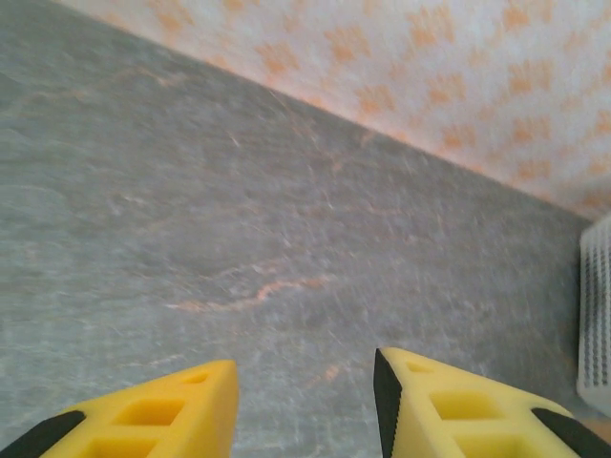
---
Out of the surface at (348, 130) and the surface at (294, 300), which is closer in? The surface at (294, 300)
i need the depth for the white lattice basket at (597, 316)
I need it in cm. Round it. 51 cm
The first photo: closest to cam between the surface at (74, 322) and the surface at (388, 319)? The surface at (74, 322)
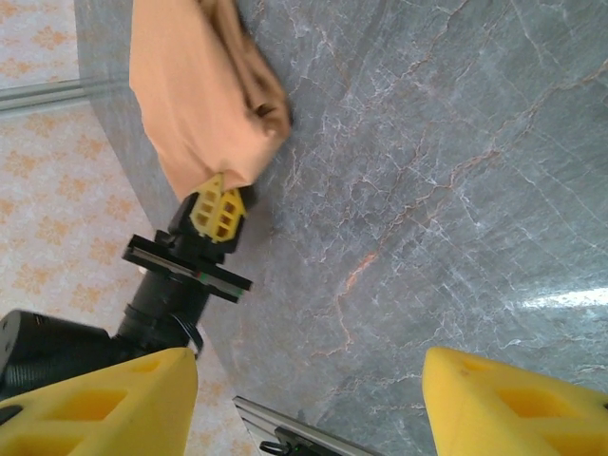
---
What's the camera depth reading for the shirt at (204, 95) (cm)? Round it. 26 cm
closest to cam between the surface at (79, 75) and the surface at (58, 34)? The surface at (58, 34)
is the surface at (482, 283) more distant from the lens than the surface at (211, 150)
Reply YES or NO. NO
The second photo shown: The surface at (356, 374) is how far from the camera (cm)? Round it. 34 cm
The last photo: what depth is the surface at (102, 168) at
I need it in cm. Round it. 77 cm
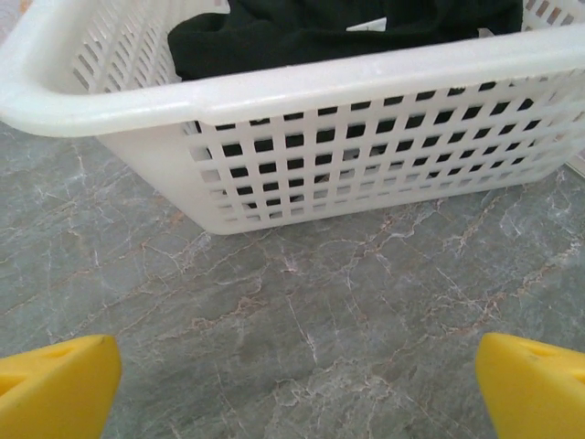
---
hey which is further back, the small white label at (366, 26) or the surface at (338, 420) The small white label at (366, 26)
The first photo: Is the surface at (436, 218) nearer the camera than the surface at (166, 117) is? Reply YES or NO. NO
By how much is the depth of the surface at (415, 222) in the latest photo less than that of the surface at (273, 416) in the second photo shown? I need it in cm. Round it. 40 cm
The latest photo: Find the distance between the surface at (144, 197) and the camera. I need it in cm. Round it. 22 cm
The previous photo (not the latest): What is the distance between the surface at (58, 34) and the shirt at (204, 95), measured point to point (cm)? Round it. 56 cm
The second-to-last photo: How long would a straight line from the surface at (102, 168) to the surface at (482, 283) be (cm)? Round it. 79 cm
